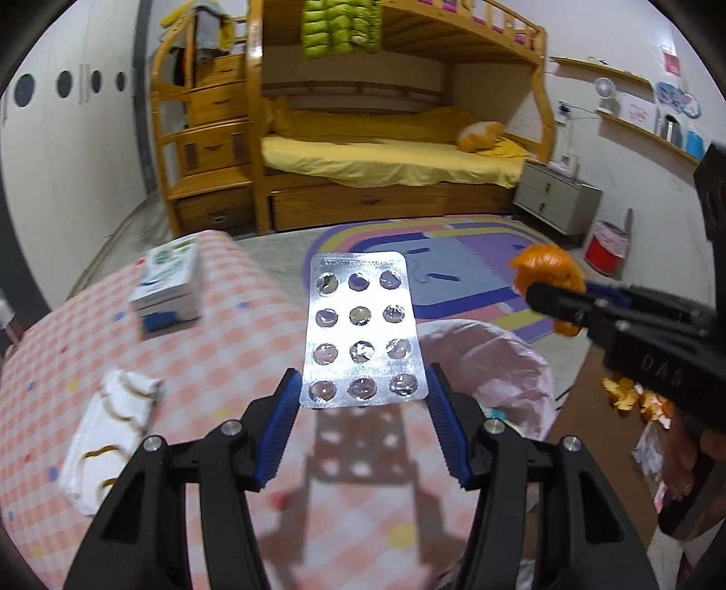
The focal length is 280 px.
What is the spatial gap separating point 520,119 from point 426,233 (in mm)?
1509

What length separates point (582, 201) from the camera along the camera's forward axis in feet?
3.82

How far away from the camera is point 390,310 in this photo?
0.13 m

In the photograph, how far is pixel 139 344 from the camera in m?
0.20

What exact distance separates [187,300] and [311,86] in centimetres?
257.3

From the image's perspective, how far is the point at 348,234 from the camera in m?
1.27

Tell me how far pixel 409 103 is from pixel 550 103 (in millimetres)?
1431

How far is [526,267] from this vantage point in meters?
0.13

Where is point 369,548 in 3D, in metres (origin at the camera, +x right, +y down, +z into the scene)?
(0.004, 0.124, 0.104)

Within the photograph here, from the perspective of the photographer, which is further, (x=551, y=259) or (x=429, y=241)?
(x=429, y=241)

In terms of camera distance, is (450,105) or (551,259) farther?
(450,105)

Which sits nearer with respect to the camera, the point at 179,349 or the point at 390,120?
the point at 179,349

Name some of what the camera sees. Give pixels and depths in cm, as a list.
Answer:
- carton (167, 285): 19.7 cm
- pink-lined trash bin (499, 358): 45.9 cm
- pink checked table (236, 290): 26.1 cm
- silver blister pack (363, 331): 12.8 cm

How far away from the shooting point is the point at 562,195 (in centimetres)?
121.1

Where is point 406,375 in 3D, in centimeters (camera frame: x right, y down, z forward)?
(1.9, 2.9, 11.5)

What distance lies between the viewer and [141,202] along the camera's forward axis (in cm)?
161.3

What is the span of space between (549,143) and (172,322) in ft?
7.43

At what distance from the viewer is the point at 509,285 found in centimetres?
104.0
